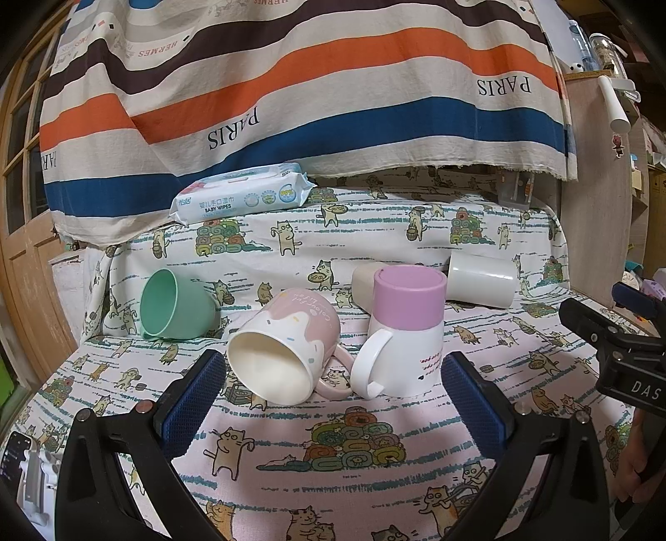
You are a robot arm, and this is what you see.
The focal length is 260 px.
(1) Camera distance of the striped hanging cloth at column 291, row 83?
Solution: Measured from the camera, the striped hanging cloth at column 291, row 83 is 12.8 inches away.
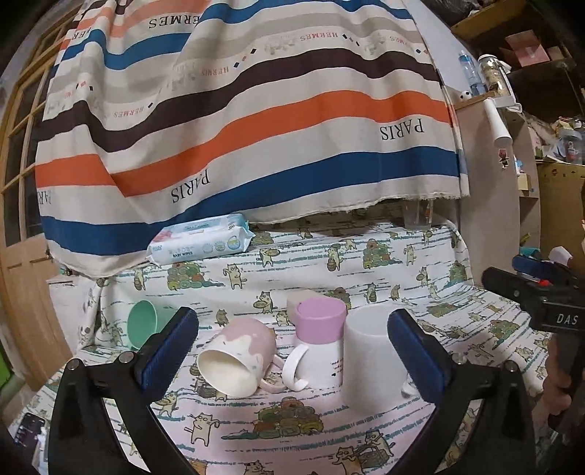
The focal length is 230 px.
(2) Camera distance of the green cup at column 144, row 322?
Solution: Measured from the camera, the green cup at column 144, row 322 is 13.3 inches away.
